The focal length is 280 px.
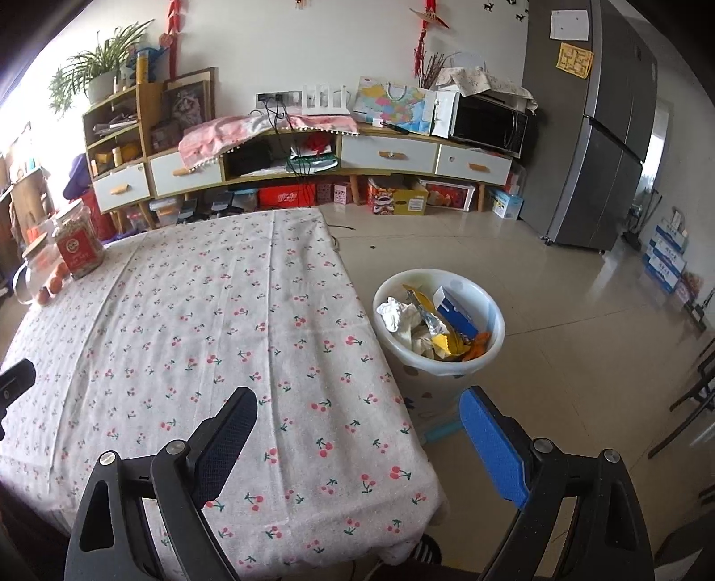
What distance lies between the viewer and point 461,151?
3.783ft

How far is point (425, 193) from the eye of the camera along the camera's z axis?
4.065 ft

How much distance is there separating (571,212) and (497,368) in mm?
1136

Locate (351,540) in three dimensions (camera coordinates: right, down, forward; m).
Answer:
(-0.006, 0.168, 0.154)

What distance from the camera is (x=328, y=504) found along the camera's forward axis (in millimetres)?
175

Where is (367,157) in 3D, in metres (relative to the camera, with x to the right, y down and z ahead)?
(0.036, -0.729, 1.131)

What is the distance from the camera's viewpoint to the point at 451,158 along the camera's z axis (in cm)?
117.9

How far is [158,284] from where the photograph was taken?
0.351 m

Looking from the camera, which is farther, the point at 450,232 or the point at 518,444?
the point at 450,232

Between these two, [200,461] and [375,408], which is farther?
[375,408]

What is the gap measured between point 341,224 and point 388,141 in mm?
461

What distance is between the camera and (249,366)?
0.870ft

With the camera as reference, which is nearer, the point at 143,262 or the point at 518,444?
the point at 518,444

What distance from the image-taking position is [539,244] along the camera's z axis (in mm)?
1278

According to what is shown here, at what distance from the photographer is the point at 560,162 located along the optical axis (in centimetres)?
101.6

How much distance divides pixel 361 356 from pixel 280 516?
0.592 ft

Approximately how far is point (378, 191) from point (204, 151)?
828 millimetres
